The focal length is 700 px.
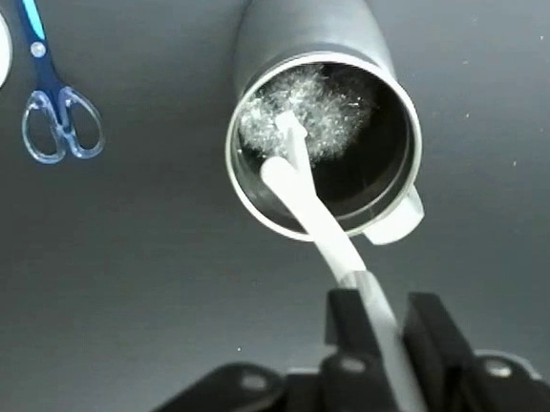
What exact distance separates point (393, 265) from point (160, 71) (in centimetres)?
24.6

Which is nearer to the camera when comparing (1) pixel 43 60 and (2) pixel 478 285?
(1) pixel 43 60

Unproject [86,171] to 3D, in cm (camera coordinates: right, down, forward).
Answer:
(-15.0, -2.7, 55.6)

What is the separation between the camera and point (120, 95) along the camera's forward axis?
531 millimetres

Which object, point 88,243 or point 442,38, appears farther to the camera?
point 88,243

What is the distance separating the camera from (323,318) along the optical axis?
24.11 inches

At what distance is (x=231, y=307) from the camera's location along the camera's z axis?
609mm

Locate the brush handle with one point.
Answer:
(346, 258)

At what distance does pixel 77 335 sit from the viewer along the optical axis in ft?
2.044

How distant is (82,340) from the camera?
626mm

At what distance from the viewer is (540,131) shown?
540 mm

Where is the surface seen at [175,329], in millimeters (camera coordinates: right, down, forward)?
(-90, 111, 620)

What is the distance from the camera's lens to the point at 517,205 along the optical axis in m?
0.566

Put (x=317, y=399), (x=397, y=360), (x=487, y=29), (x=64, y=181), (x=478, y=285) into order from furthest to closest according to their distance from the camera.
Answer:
1. (x=478, y=285)
2. (x=64, y=181)
3. (x=487, y=29)
4. (x=397, y=360)
5. (x=317, y=399)

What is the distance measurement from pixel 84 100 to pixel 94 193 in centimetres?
7.6

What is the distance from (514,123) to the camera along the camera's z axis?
0.537 metres

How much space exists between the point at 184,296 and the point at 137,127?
0.508 ft

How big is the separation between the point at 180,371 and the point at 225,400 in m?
0.547
